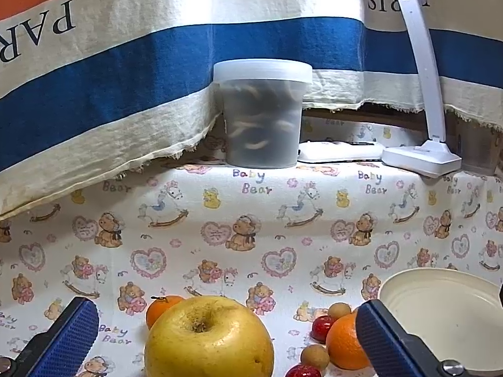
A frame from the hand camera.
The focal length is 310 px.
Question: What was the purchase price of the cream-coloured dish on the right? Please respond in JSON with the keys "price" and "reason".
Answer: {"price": null, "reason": "The purchase price cannot be determined from the photo."}

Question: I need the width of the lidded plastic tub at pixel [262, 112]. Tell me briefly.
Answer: Best guess: 80 millimeters.

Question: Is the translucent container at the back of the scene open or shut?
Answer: Shut, with its lid on

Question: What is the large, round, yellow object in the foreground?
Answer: An apple-like fruit

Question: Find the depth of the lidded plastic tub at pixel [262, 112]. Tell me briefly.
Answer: Roughly 279 millimeters.

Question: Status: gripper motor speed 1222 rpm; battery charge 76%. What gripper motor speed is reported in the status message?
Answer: The reported gripper motor speed is 1222 rpm.

